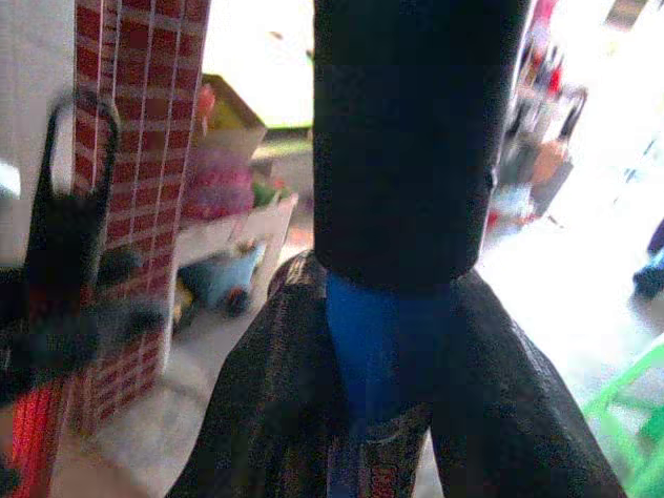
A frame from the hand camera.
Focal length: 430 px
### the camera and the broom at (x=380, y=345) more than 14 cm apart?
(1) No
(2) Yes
1

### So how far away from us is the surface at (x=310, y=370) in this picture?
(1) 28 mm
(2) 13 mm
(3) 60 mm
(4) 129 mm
3

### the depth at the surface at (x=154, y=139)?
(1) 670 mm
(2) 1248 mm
1

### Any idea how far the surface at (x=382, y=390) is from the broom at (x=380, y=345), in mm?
9 mm

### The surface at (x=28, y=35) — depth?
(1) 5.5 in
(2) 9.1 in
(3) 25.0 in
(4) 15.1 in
3

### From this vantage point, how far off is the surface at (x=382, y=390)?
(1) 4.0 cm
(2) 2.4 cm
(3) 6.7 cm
3

